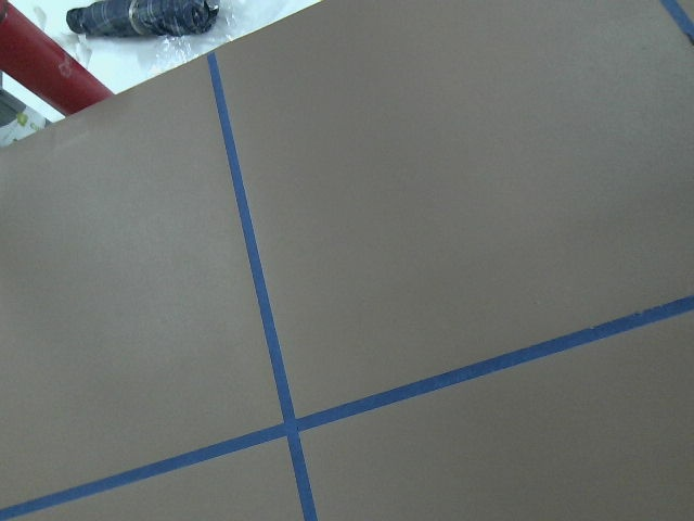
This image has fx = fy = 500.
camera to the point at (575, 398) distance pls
34.4 cm.
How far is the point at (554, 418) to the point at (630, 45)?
30.5 cm.
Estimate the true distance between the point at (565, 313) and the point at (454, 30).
27.2 cm.
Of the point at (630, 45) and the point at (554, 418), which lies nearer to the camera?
The point at (554, 418).
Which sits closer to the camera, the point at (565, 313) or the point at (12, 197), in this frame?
The point at (565, 313).
